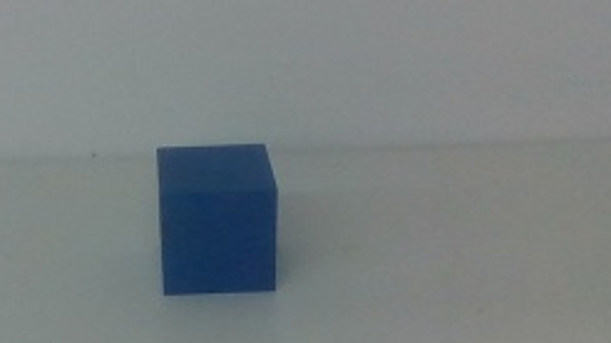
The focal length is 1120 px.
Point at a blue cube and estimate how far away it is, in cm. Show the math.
Position in the image: (217, 177)
Opposite edges: (215, 148), (222, 292)
Span in pixels = sqrt((222 - 215)**2 + (292 - 148)**2) = 144 px
Physical span ~ 6.7 cm
Depth = focal length * physical span / span in pixels = 1120 * 6.7 / 144 = 52.1 cm
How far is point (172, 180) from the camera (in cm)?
49.6
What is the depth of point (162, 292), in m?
0.512
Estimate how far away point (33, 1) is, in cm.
60.7
